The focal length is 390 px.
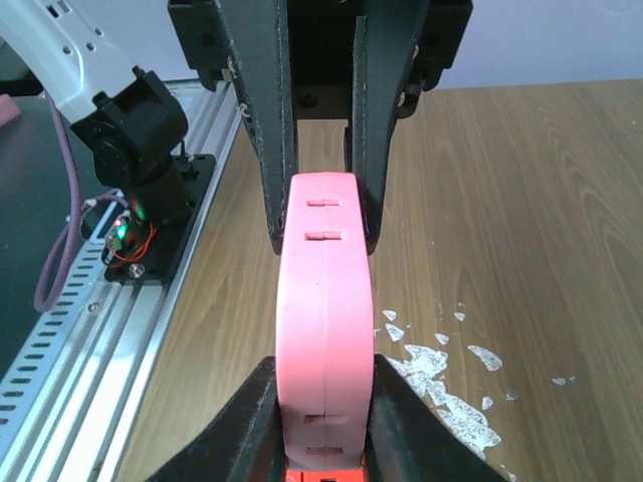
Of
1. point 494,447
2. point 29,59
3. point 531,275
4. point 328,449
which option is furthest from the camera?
point 531,275

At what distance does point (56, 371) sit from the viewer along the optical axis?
0.333m

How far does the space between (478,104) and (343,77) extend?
453 millimetres

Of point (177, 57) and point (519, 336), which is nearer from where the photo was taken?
point (519, 336)

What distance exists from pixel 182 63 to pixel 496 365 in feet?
2.053

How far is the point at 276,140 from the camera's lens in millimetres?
103

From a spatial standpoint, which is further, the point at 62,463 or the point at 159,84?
the point at 159,84

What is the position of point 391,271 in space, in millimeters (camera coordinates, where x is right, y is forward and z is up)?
(64, 369, -27)

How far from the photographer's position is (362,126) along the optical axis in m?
0.105

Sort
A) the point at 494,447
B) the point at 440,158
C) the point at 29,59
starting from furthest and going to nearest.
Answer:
the point at 440,158, the point at 29,59, the point at 494,447

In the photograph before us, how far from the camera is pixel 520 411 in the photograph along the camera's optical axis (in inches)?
10.93

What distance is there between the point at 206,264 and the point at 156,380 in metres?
0.119

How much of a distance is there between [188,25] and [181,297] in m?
0.285

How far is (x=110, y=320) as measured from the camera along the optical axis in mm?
362

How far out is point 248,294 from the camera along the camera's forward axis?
36.6cm

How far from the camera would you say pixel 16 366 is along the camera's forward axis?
338 mm

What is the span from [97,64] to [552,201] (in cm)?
44.1

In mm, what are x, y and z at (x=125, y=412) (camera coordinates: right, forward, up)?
(-155, 305, -133)

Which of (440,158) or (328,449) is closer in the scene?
(328,449)

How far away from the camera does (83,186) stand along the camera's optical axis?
19.54 inches

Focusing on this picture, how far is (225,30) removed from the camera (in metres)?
0.105

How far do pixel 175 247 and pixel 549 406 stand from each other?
1.162 ft

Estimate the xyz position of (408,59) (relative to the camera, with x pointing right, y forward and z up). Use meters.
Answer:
(0.023, 0.106, 0.050)
